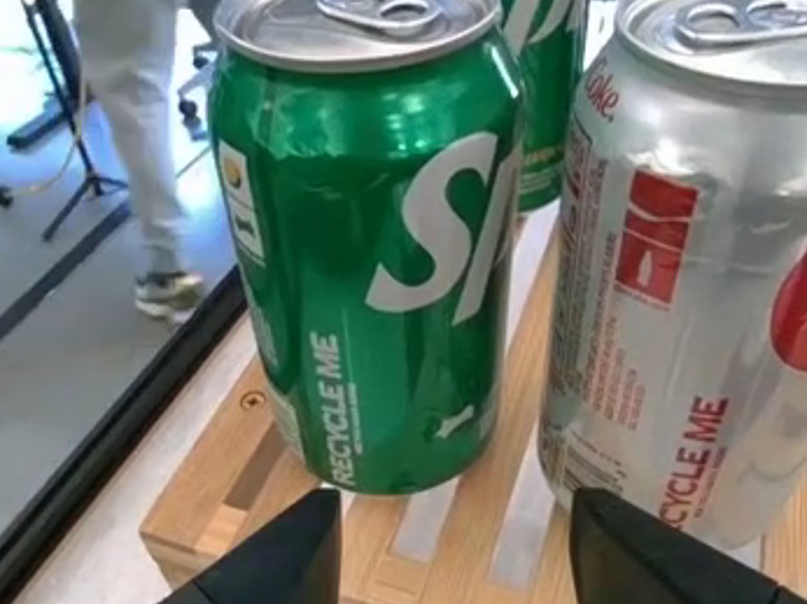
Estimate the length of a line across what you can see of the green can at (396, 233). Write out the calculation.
Actual size: about 5.9 cm
Endpoints: (232, 233), (511, 233)
Size in pixels = 511 - 232 = 279 px
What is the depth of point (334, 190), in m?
0.14
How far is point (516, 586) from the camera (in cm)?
19.2
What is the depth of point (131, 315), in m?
1.89
